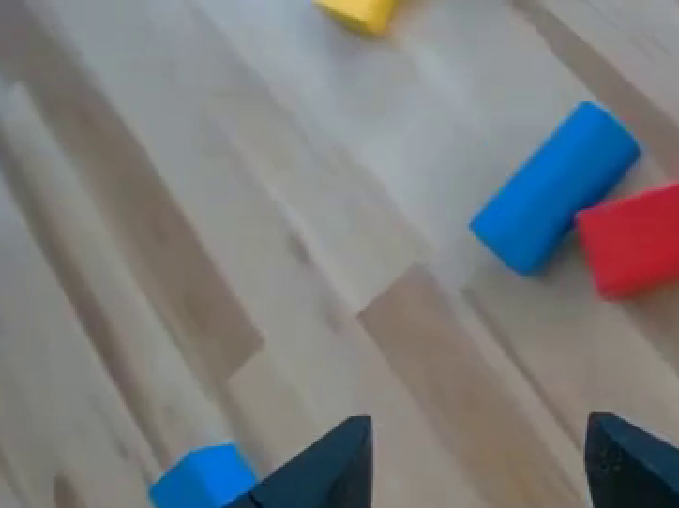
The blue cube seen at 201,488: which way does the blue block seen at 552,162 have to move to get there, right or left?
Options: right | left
left
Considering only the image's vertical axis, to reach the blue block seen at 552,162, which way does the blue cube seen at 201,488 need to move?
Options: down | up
up
